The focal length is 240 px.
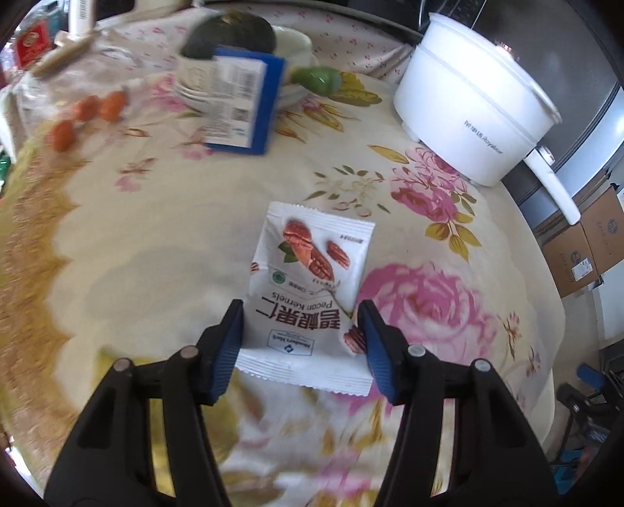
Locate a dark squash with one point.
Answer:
(229, 33)

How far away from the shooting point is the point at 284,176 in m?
0.198

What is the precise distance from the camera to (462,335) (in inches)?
6.32

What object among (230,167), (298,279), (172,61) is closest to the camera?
(298,279)

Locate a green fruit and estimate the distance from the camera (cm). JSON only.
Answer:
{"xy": [319, 78], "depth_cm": 17.2}

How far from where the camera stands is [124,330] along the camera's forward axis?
0.388 feet

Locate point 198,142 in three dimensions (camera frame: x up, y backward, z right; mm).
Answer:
(98, -199, -98)

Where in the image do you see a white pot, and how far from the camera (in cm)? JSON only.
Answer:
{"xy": [468, 109], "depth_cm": 18.5}

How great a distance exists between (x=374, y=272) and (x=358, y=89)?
0.300m

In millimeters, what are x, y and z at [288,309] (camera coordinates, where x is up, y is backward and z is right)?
(-30, -110, -6)

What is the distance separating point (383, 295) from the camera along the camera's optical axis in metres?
0.164

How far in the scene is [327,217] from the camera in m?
0.124

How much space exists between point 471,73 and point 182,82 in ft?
0.997

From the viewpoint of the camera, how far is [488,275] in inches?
7.81

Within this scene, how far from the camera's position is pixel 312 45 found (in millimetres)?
288

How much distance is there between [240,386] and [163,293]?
77 mm

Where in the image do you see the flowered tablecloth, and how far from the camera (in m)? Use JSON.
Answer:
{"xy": [156, 253], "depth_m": 0.147}

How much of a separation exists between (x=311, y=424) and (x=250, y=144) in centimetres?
21.9

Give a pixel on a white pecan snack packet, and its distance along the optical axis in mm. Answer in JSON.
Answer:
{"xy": [312, 289], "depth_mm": 112}

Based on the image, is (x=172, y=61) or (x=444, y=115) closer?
(x=444, y=115)

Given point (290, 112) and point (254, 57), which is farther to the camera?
point (290, 112)

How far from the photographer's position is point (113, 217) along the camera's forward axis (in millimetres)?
149
